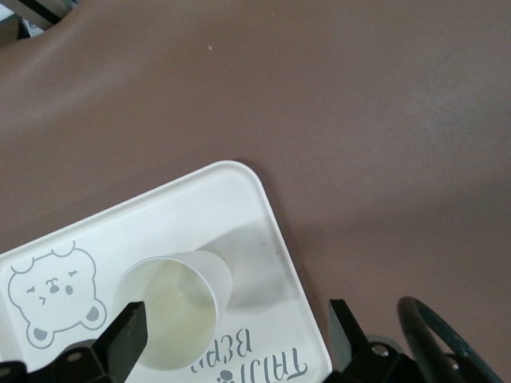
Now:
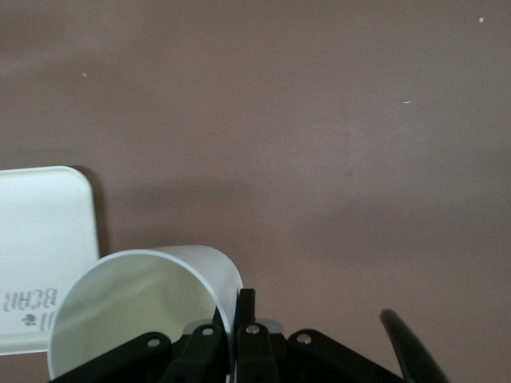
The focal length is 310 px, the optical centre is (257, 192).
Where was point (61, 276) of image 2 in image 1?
[251, 310]
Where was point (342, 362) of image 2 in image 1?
on the gripper
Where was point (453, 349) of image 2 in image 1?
out of view
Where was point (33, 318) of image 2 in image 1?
[229, 375]
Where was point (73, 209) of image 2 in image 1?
[244, 216]
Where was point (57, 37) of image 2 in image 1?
[174, 16]
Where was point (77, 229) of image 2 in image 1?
[256, 241]
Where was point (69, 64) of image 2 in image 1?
[195, 40]
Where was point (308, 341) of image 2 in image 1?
on the gripper
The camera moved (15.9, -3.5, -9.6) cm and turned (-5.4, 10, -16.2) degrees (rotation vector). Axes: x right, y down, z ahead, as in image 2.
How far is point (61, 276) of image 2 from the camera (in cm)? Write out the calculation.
Match in image 1: (251, 310)
Lens distortion: small
Without the rotation = (251, 310) rotated by (5.4, -10, 16.2) degrees = (169, 267)
Disparity in x = 169 - 61 = 108 px
Pixels from centre = 169 - 257 = -88 px
Depth = (focal length * move right - pixels from centre * move ahead) / disparity = (310 * 15.9 - (-88) * (-9.6)) / 108 = (4929 - 844.8) / 108 = 4084.2 / 108 = 37.8 cm
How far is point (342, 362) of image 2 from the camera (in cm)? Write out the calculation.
Match in image 1: it moves with the camera, so can't triangulate
Estimated depth: about 9.6 cm
